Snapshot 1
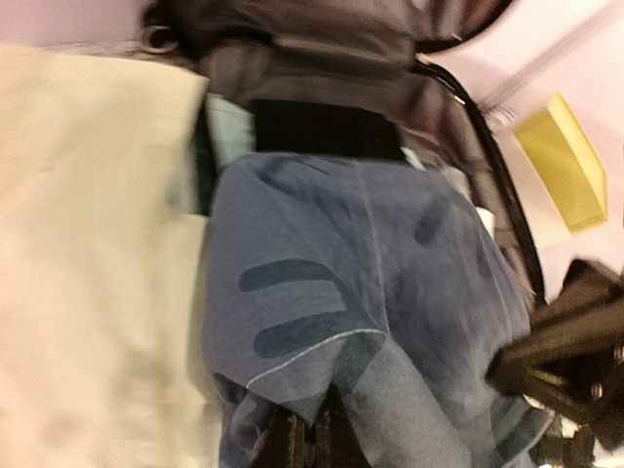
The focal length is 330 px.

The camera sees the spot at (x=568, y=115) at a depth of 43.6 cm.
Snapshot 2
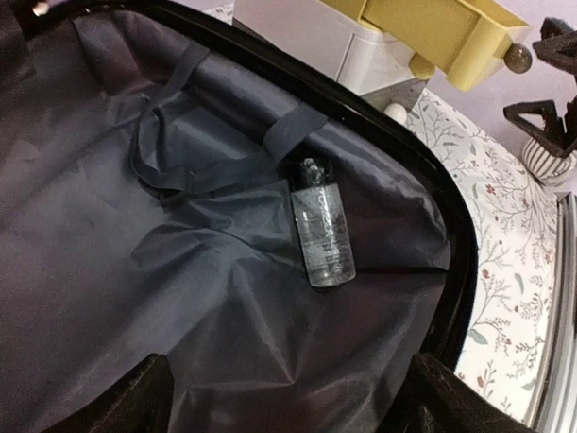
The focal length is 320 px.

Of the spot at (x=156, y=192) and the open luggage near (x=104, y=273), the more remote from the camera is the spot at (x=156, y=192).
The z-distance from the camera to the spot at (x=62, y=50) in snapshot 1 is 30.9 cm.
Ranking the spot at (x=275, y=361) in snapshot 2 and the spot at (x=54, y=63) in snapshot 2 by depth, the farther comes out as the spot at (x=54, y=63) in snapshot 2.
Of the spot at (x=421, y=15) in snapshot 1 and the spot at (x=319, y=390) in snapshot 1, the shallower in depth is the spot at (x=319, y=390) in snapshot 1.
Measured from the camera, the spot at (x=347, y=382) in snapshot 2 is 13.4 cm away.
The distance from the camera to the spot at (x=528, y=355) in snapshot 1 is 10.4 cm.
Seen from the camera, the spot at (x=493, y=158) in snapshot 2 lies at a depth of 42.8 cm.
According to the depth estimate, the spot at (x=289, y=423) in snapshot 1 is 6.9 cm from the camera.
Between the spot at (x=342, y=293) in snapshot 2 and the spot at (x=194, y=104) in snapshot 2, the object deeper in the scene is the spot at (x=194, y=104) in snapshot 2.
